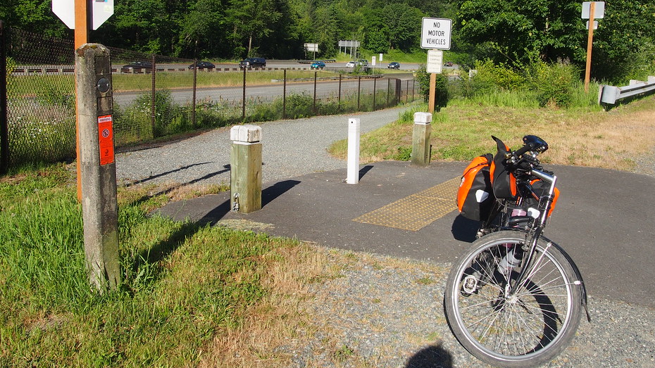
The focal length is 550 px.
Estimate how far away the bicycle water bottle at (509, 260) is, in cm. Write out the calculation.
Edge pixels: (508, 250), (508, 274)
Real size ≈ 16.2 cm
Size in the image = 274 - 250 = 24 px
Depth = focal length * real size / size in the image = 550 * 16.2 / 24 = 371.2 cm
